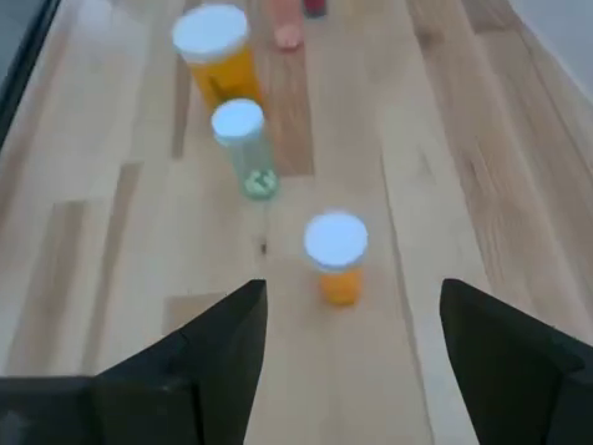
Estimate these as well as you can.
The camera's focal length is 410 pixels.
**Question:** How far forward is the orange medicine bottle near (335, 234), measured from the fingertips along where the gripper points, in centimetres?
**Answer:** 5.9 cm

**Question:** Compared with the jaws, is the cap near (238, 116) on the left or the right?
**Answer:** left

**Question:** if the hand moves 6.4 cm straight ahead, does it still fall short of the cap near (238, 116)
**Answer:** yes

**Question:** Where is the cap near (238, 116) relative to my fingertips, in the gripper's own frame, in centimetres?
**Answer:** 4.6 cm to the left; 3.4 cm up; 11.7 cm forward

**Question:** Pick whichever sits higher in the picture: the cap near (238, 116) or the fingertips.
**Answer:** the cap near (238, 116)

